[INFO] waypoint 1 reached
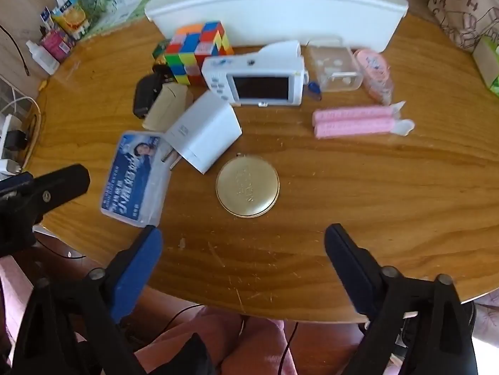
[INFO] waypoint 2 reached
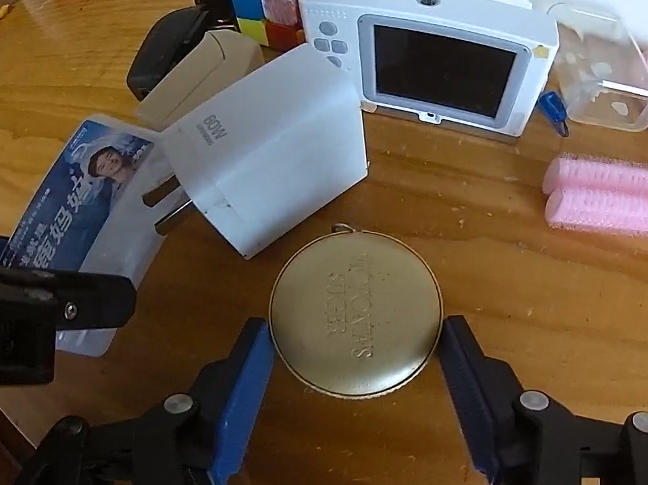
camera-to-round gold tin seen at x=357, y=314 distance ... 0.109 m.
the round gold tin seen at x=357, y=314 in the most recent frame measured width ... 0.051 m.
